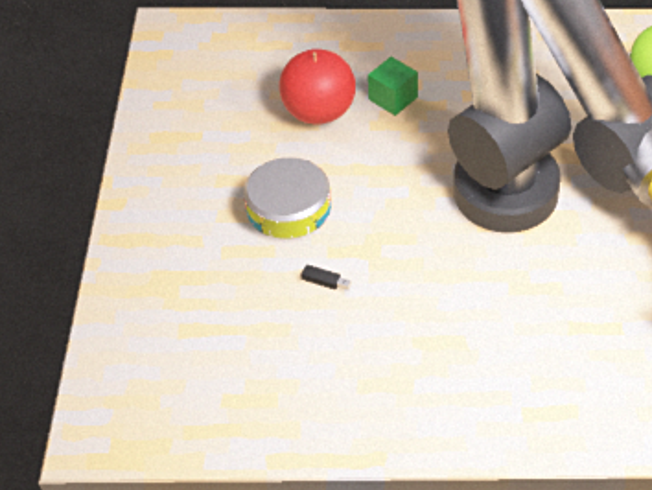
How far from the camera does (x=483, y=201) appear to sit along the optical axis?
1366 millimetres

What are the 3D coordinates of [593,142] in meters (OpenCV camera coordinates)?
(0.254, -0.097, 1.316)

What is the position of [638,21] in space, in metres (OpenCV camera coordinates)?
(0.355, -0.256, 1.572)

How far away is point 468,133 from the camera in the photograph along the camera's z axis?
131.9 cm

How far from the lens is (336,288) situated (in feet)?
4.431

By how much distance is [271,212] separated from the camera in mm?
1374

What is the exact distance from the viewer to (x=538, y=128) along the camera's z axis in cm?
131.0

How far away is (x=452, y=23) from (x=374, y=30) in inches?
3.48

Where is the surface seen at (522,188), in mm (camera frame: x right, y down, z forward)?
(192, -55, 1366)

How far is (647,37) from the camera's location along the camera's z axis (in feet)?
4.792

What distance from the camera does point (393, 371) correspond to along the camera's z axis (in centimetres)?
128.8

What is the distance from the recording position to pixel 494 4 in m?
1.214

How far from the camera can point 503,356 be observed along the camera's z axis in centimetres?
129.0
